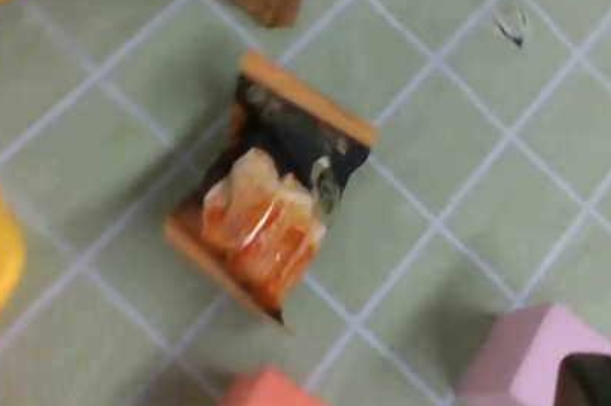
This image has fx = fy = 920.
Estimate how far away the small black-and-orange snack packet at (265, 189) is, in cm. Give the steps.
Physical size ≈ 7.4 cm
Endpoints: (220, 283), (314, 90)
Size in the image = √((314 - 220)² + (283 - 90)²) = 215 px
Depth = focal length · physical size / size in the image = 920 · 7.4 / 215 = 31.7 cm
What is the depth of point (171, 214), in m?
0.306
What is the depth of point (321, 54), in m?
0.353
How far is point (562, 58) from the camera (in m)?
0.384
